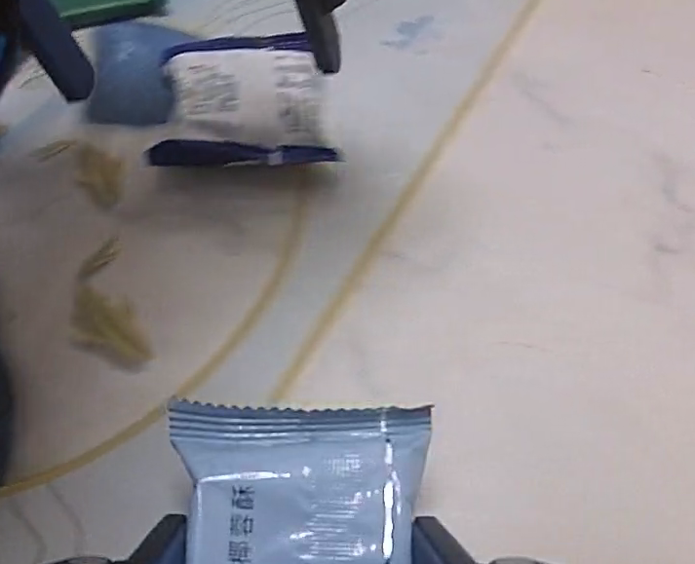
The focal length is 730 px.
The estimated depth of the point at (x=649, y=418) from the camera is 20 cm.
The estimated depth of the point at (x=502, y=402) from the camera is 20 cm.
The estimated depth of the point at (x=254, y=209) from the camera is 24 cm.
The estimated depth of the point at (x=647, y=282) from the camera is 23 cm.
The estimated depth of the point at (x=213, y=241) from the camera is 23 cm.
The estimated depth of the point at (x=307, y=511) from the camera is 14 cm.
